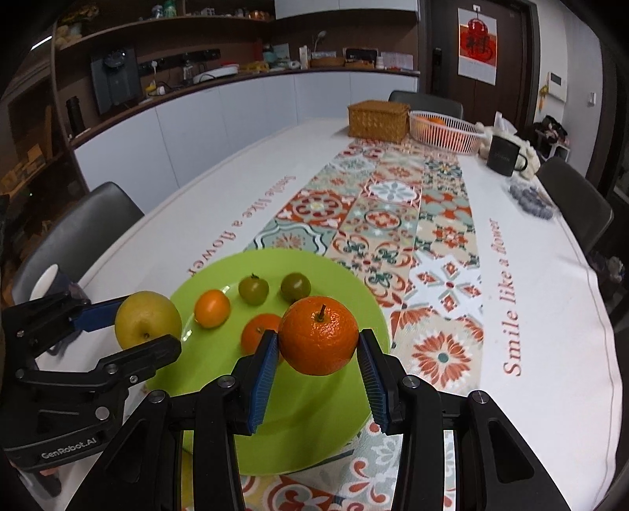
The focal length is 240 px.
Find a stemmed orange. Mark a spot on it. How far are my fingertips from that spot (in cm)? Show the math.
Where the fingertips would meet: at (320, 337), depth ≈ 12.9 cm
Stemmed orange: at (319, 341), depth ≈ 10.1 cm
Ahead = object depth - fingertip depth = 10.1 - 12.9 = -2.8 cm
Right of the fingertips ≈ 0.0 cm
Down from the fingertips ≈ -0.6 cm
Straight-line distance = sqrt(ahead^2 + right^2 + down^2) = sqrt((-2.8)^2 + 0.0^2 + (-0.6)^2) = 2.9 cm
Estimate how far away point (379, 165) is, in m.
0.462
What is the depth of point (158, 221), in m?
0.383
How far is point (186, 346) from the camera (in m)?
0.198
